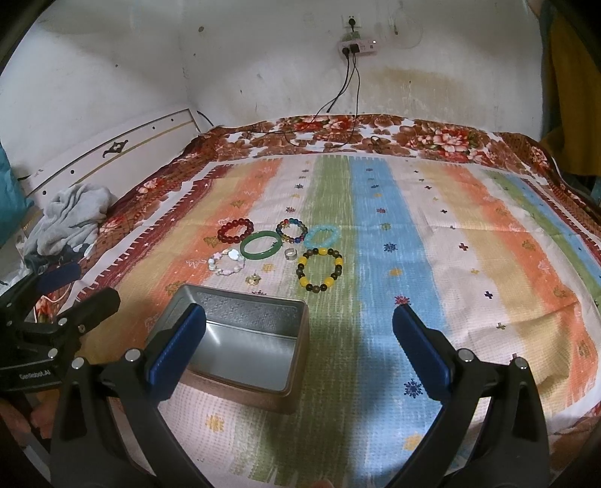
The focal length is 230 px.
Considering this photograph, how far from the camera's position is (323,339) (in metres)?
0.246

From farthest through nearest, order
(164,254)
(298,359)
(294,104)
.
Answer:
(294,104), (164,254), (298,359)

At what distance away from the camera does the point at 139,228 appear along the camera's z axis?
49.0 cm

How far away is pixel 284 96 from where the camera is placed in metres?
1.034

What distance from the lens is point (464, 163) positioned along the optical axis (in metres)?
0.674

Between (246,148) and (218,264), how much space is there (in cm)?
70.5

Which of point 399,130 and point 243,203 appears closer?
point 243,203

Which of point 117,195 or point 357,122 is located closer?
point 117,195

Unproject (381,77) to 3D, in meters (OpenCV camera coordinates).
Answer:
(0.393, -0.803, 0.860)

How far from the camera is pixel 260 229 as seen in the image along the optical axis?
43.8cm

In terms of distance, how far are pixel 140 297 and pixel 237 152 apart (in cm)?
75.6

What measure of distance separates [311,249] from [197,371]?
25.4 centimetres

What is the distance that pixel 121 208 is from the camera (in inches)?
23.66

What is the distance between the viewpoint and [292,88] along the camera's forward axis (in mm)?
1002

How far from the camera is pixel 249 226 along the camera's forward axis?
0.447m

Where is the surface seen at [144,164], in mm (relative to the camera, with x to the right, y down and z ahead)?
(-706, -353, 829)

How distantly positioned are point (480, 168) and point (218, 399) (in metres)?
0.996
